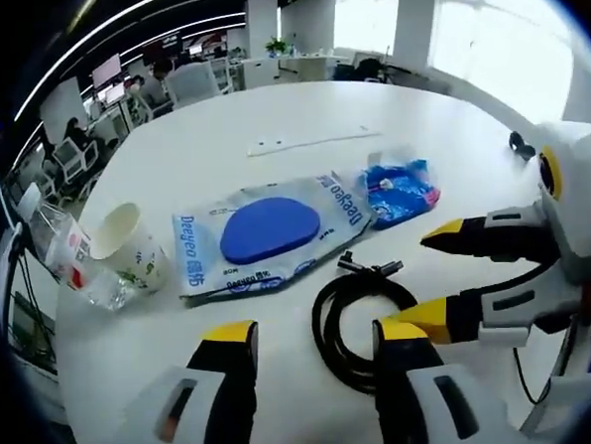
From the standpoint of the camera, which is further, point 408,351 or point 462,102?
point 462,102

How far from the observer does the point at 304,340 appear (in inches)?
6.25

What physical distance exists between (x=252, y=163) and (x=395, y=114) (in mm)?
464

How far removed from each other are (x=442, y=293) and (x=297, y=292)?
15.5 centimetres

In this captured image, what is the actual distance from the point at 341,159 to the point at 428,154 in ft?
0.68

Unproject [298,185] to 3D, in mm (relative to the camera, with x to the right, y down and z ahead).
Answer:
(4, -47, 269)

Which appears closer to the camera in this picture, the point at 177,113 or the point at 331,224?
the point at 331,224

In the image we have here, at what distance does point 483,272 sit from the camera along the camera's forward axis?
182mm

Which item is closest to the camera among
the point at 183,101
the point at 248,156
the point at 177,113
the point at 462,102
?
the point at 248,156

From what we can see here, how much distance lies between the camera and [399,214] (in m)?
0.24

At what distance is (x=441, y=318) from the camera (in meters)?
0.09

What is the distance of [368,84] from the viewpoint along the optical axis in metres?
0.82

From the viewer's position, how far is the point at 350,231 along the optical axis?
8.59 inches

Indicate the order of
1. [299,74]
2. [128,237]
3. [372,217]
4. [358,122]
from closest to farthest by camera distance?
[128,237] < [372,217] < [358,122] < [299,74]

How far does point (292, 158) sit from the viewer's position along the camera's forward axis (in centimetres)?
34.0

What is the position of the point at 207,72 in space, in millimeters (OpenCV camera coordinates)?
(-794, -1332, 1391)

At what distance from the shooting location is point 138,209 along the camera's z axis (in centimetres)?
16.1

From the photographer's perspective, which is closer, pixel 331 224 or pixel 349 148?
pixel 331 224

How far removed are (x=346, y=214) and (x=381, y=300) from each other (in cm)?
10.1

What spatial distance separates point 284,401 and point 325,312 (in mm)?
90

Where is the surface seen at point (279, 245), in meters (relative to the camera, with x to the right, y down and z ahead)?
(-0.016, 0.024, 0.209)

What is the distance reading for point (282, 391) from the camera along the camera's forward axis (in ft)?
0.42

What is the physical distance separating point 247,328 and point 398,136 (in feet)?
1.56
